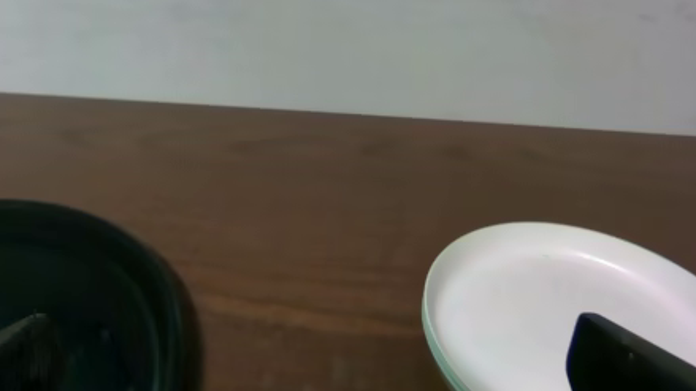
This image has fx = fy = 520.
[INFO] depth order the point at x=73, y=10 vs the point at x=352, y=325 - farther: point at x=73, y=10
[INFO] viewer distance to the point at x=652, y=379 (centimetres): 7.8
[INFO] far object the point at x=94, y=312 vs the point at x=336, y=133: point at x=336, y=133
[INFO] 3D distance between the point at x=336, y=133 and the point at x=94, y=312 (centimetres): 33.0
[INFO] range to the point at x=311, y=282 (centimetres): 37.1
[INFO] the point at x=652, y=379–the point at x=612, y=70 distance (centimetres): 58.8
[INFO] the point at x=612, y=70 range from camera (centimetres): 58.4
